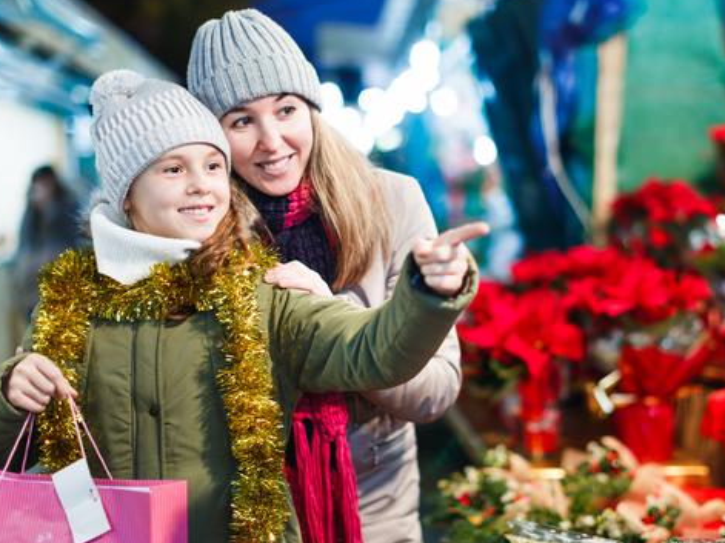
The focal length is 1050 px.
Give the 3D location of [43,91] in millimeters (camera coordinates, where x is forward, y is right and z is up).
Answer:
(9619, -2858, 1619)

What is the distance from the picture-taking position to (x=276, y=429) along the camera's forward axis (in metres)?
1.81

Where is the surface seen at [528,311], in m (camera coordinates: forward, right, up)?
(3.65, 0.58, -0.14)

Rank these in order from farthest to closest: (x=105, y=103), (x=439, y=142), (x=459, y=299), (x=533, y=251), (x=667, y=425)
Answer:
(x=439, y=142)
(x=533, y=251)
(x=667, y=425)
(x=105, y=103)
(x=459, y=299)

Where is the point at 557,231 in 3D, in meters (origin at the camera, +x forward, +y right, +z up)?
(5.16, 0.97, 0.20)

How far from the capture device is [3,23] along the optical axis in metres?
7.68

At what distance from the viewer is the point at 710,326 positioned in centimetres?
373

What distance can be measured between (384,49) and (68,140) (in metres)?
6.80

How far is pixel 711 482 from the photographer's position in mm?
3246

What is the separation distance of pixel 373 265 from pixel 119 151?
616 millimetres

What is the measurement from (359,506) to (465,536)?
1.30ft

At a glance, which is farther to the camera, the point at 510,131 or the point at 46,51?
the point at 46,51

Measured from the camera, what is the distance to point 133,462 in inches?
72.9

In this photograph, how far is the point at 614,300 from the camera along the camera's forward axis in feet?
12.0

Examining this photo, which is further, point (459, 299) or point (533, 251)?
point (533, 251)

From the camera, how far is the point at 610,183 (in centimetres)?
466

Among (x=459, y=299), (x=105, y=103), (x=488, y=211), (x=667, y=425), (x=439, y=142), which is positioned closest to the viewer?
(x=459, y=299)

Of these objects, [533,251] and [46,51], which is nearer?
[533,251]

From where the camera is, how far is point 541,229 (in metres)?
5.32

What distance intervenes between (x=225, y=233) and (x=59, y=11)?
18.4 feet

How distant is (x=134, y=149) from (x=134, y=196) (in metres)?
0.09

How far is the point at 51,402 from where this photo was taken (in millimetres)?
1834

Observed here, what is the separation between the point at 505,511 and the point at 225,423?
1181mm
